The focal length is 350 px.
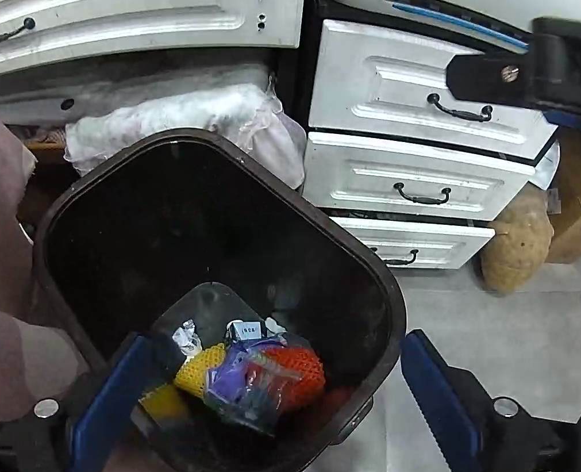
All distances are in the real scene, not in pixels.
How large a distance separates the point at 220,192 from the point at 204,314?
24.7 cm

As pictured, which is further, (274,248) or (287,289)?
(287,289)

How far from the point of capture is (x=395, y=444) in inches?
25.17

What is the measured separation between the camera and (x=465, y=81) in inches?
4.15

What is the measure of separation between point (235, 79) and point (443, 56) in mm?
278

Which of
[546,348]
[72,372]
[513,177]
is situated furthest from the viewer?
[546,348]

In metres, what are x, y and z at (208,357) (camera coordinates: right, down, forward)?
(-0.115, 0.171, 0.467)

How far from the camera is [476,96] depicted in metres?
0.103

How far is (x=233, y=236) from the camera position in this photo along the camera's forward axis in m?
0.413

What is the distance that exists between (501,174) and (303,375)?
18.66 inches

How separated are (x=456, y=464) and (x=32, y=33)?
550 millimetres

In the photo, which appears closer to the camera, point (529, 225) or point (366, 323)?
point (366, 323)

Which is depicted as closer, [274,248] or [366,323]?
[366,323]

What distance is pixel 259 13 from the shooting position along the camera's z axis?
33.4cm

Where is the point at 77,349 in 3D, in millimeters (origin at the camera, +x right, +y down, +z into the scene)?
(-146, 78, 202)

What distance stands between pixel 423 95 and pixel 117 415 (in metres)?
0.487

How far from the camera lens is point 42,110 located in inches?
19.81

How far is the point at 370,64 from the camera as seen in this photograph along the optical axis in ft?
1.314

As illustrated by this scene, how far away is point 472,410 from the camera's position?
0.237 feet

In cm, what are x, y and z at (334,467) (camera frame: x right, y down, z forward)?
(9.4, 47.4, 61.0)

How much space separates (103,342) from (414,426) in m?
0.678

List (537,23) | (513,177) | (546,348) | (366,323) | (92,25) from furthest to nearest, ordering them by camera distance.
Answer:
(546,348) → (513,177) → (92,25) → (366,323) → (537,23)

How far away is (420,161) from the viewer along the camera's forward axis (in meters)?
0.524
